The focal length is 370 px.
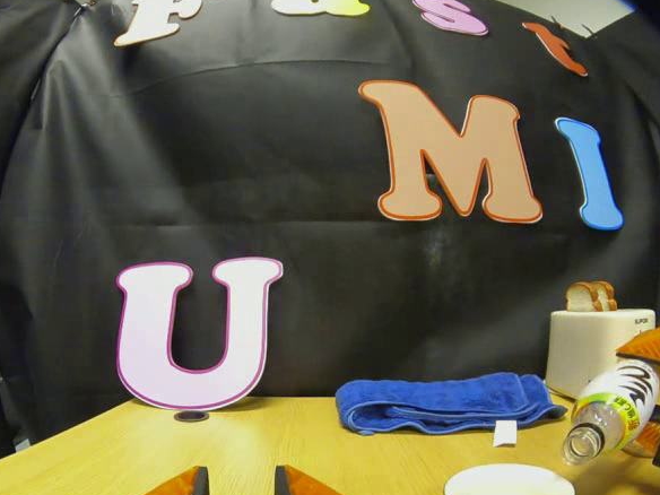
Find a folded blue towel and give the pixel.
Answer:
[443,402]

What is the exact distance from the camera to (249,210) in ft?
2.35

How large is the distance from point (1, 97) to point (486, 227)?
3.923 feet

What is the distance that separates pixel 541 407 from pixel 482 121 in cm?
67.7

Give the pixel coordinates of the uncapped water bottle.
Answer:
(613, 407)

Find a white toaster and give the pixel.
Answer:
(593,346)

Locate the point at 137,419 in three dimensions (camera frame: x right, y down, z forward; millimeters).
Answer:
(-299, 309, 454)

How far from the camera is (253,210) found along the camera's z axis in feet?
2.35

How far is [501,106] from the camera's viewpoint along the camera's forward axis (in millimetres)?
781

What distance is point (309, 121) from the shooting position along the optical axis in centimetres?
73.3

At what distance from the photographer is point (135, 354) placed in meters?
0.58

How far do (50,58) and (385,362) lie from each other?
1.29 meters

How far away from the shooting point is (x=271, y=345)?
658 mm

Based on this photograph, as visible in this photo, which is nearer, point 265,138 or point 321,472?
point 321,472

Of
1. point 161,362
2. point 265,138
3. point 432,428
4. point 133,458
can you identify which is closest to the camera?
point 133,458

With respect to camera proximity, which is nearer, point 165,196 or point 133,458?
point 133,458

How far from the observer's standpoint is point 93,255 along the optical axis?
64.5cm

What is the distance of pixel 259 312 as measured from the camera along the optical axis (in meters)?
0.63

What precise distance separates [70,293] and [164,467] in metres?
0.51

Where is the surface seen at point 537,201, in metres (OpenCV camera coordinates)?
(0.497, -0.142, 0.757)
